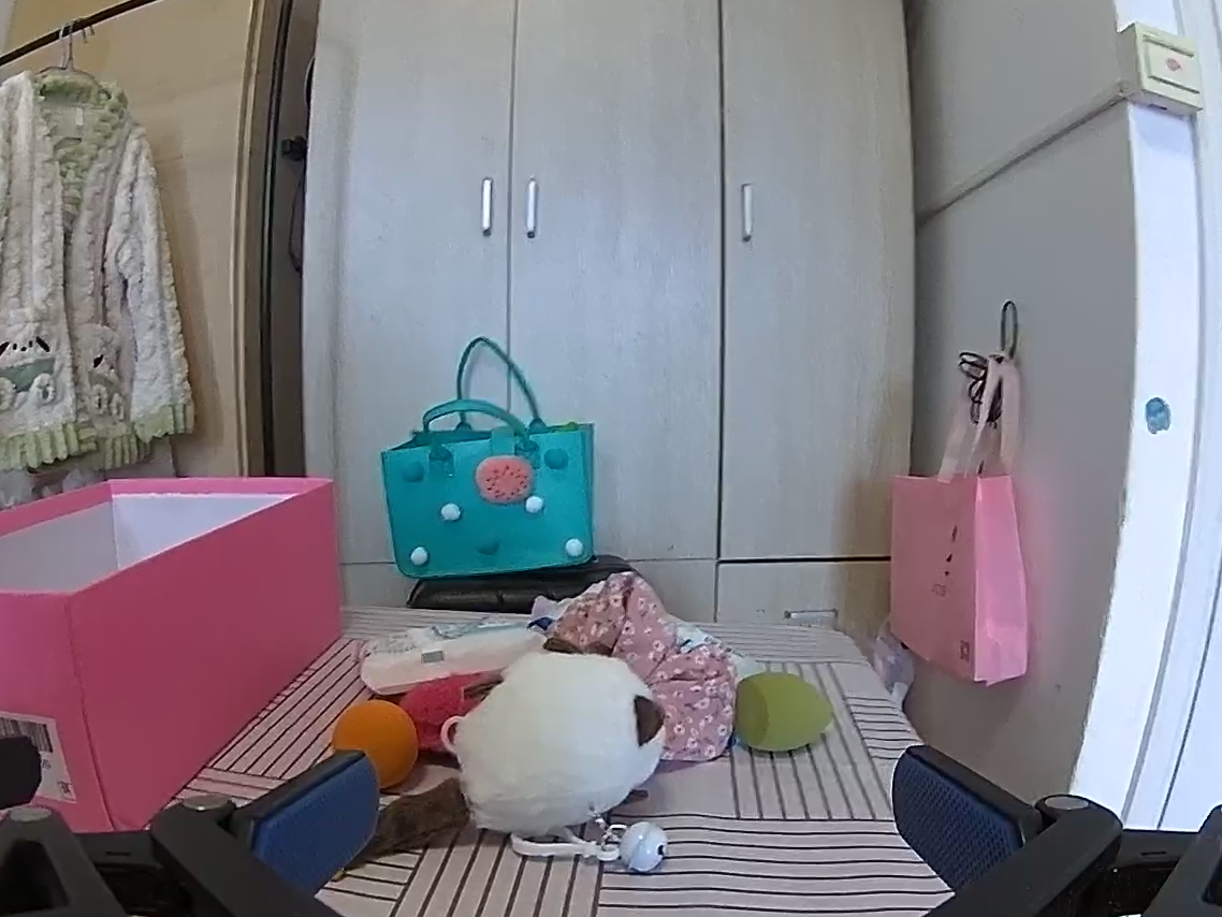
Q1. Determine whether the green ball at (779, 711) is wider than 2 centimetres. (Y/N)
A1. Y

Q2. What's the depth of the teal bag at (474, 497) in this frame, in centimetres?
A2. 112.6 centimetres

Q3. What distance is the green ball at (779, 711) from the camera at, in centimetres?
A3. 38.0 centimetres

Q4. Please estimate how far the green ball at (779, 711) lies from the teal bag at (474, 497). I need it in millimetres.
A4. 823 millimetres

